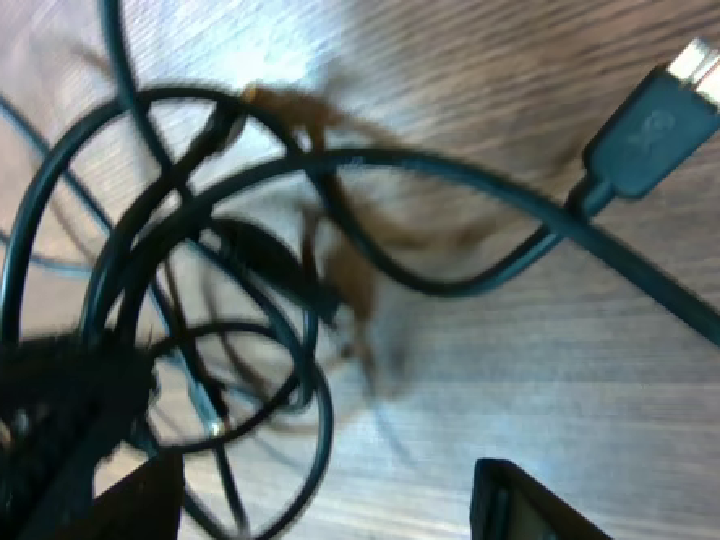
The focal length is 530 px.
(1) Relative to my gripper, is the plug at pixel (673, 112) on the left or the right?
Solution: right
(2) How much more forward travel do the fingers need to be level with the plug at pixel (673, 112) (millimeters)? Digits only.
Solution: 22
